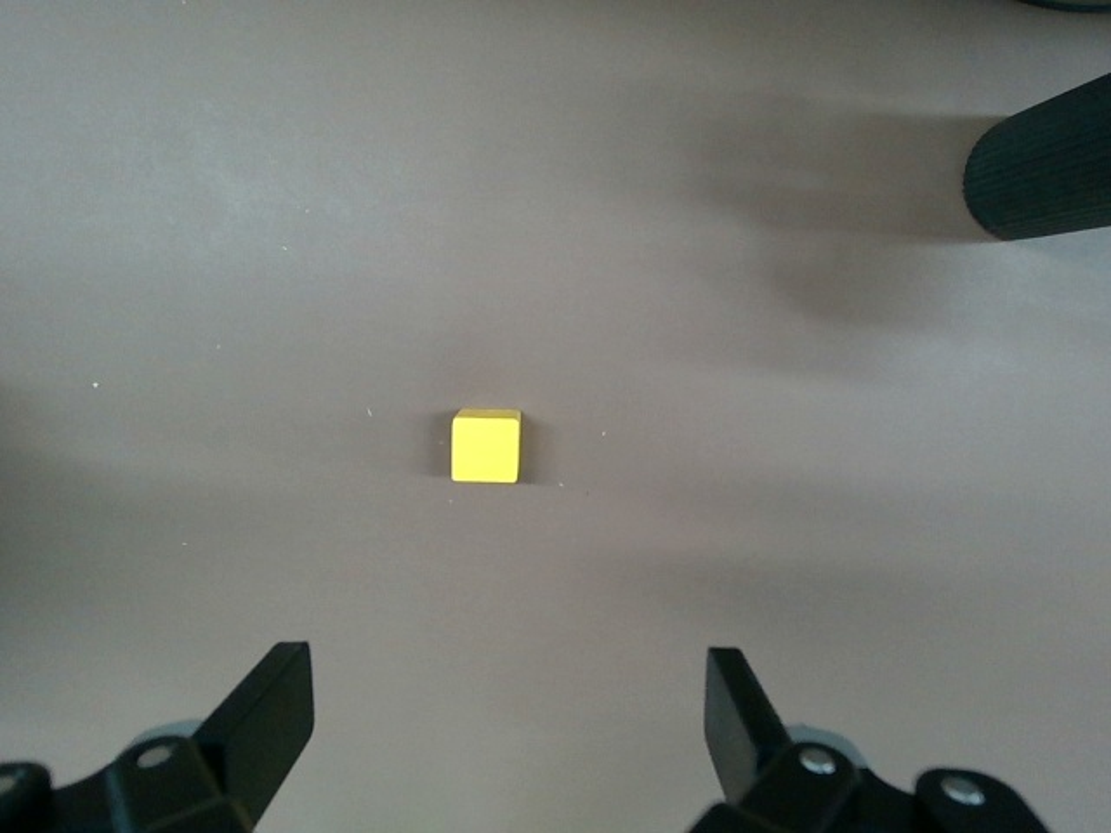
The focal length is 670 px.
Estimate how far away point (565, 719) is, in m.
0.598
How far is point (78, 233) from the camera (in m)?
0.522
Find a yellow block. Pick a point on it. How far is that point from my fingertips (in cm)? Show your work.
Where the fingertips would meet: pixel (515, 663), depth ≈ 16.4 cm
Yellow block: pixel (483, 434), depth ≈ 50.4 cm
Forward = object depth − fingertip depth = 50.4 − 16.4 = 34.0 cm
Right of the fingertips ≈ -4.6 cm
Down from the fingertips ≈ -4.8 cm
Straight-line distance = √(forward² + right² + down²) = √(34.0² + (-4.6)² + (-4.8)²) = 34.6 cm
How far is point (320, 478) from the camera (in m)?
0.557
